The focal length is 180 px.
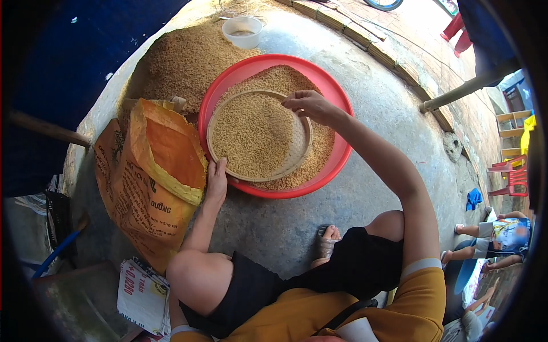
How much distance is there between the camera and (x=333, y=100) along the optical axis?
52.8cm

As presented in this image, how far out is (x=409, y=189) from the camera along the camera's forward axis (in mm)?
228

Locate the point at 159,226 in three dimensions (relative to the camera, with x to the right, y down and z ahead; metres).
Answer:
(-0.320, 0.159, 0.405)

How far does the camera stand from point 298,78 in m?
0.550

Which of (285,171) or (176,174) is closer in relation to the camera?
(285,171)

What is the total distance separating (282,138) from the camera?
17.32 inches

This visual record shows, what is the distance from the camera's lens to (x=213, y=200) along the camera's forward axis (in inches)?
14.28

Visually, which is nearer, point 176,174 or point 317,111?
point 317,111

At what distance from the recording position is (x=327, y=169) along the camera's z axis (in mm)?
525

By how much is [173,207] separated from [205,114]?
0.277 meters

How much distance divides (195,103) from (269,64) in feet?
0.973

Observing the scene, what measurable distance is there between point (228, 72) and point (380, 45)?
82.2 centimetres

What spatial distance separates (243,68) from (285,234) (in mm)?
583

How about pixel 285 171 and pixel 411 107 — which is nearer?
pixel 285 171

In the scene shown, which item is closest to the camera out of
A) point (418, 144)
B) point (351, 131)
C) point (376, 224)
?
point (376, 224)

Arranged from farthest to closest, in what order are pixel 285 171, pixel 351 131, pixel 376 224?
pixel 285 171 > pixel 351 131 > pixel 376 224

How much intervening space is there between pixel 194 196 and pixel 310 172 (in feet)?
1.099

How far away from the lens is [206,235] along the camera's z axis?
1.181 ft

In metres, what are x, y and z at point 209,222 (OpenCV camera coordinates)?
(-0.140, 0.118, 0.363)

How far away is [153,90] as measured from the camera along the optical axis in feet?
1.617

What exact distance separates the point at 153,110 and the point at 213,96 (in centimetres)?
20.0

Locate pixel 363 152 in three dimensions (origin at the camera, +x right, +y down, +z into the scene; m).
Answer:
(0.171, -0.034, 0.297)

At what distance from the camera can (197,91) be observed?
0.544 meters
